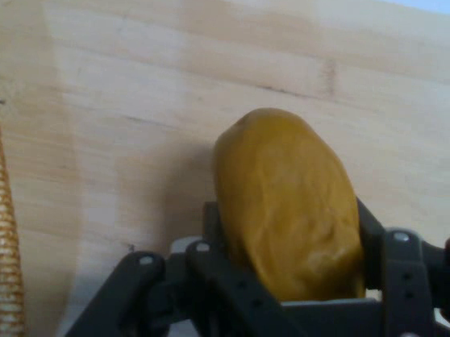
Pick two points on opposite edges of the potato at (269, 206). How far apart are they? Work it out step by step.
Actual span: about 4.4 cm
Edge pixels: (219, 211), (356, 198)
Span in pixels = sqrt((356 - 219)^2 + (211 - 198)^2) = 138 px
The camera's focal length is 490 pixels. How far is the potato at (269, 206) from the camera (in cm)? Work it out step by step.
Depth = focal length * actual span / span in pixels = 490 * 4.4 / 138 = 15.6 cm
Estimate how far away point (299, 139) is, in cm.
16.9
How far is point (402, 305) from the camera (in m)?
0.099
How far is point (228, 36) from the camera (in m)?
0.262
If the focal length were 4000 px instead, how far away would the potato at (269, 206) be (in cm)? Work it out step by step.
Depth = focal length * actual span / span in pixels = 4000 * 4.4 / 138 = 127.5 cm
